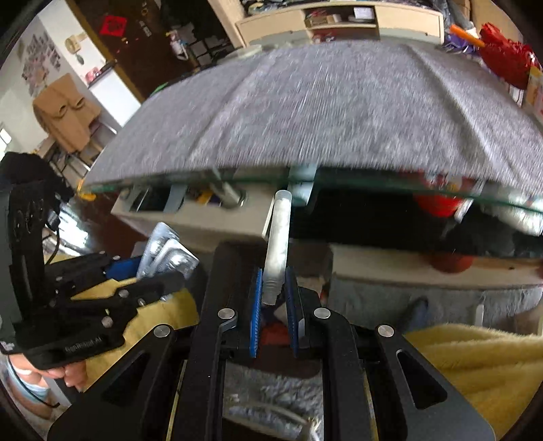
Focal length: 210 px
<question>Find the distance between the white translucent tube seen at (278, 240) and the camera.
A. 145 mm
B. 247 mm</question>
<answer>A</answer>
<question>The silvery wrapper seen at (167, 250) is how far from the camera?
A. 95 mm
B. 151 mm
C. 241 mm</question>
<answer>B</answer>
<question>Please report how much more distance separates the camera from the spot at (308, 373) than from the spot at (387, 184).
A. 48 mm
B. 77 mm</question>
<answer>B</answer>
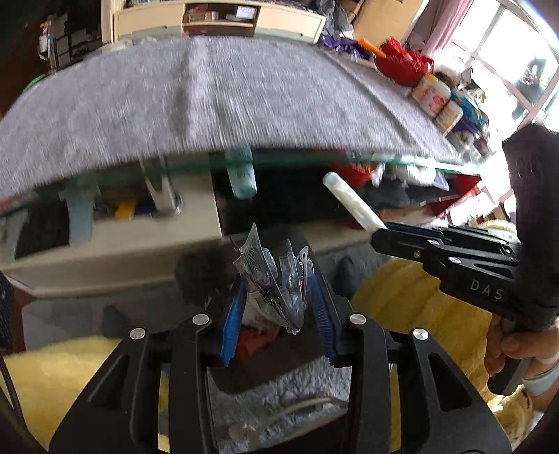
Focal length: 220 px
<question>Find the distance between the cluttered shelf seen at (115, 223) and the camera.
A. 253 mm
B. 145 mm</question>
<answer>A</answer>
<question>The grey cloth seen at (209, 97) is how far from the camera?
A. 128 mm
B. 190 mm</question>
<answer>B</answer>
<question>Please report how much more distance separates the camera from the red bag seen at (401, 62) than from the tube seen at (349, 200).
A. 239 mm
B. 668 mm
C. 1116 mm
D. 399 mm</question>
<answer>A</answer>
